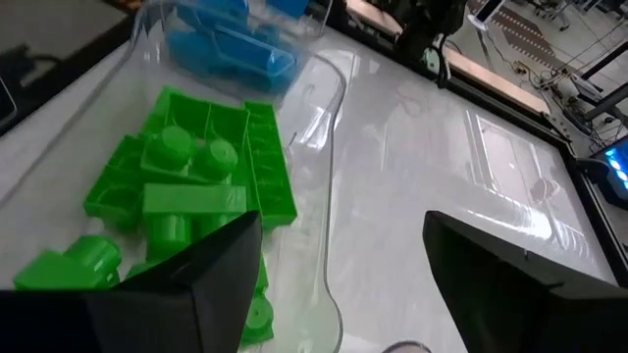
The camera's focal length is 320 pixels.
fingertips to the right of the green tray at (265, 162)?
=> Yes
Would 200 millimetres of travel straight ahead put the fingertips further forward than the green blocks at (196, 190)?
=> Yes
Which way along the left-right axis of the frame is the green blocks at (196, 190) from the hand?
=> Left
